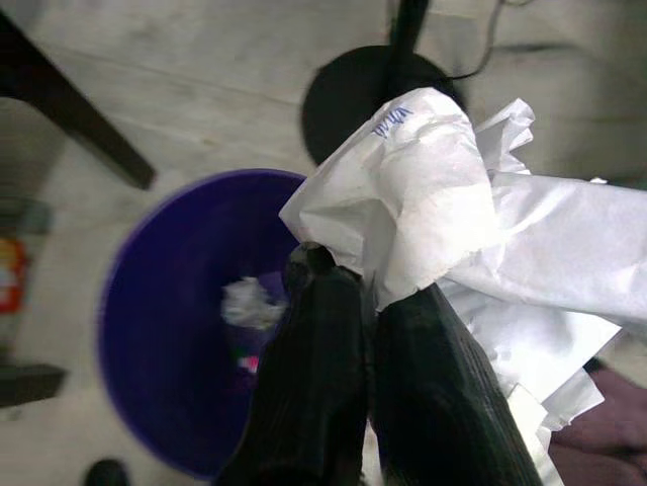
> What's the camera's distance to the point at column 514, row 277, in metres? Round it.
Around 0.08 m.
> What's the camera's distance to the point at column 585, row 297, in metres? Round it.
Around 0.08 m.
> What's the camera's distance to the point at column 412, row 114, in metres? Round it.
Around 0.08 m.
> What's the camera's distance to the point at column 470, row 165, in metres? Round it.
Around 0.08 m.
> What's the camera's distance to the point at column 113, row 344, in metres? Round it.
Around 0.34 m.
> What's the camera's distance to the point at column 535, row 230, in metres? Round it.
Around 0.08 m.
